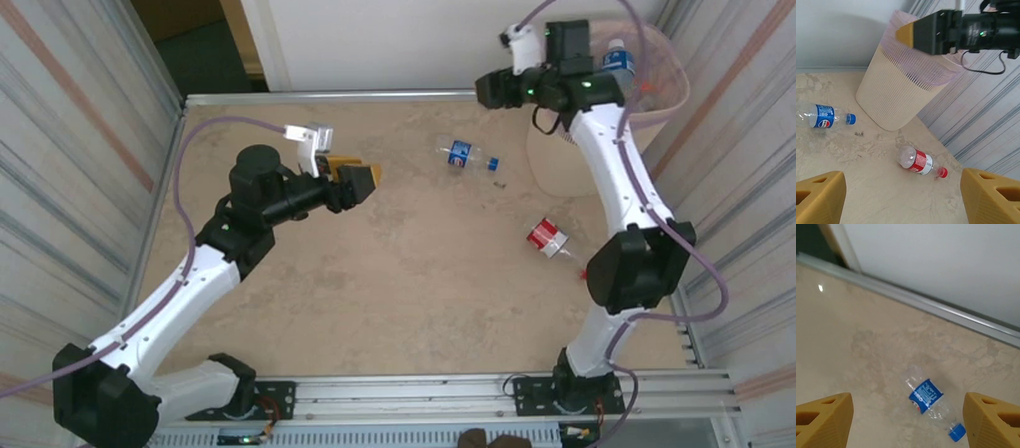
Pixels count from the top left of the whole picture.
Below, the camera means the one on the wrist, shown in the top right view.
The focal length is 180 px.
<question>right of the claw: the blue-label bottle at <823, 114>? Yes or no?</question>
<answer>no</answer>
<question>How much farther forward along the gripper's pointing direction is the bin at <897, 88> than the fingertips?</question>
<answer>39.6 cm</answer>
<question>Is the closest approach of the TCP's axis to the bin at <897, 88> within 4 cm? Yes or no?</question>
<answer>no</answer>
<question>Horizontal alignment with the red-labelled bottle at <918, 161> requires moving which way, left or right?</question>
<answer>right</answer>
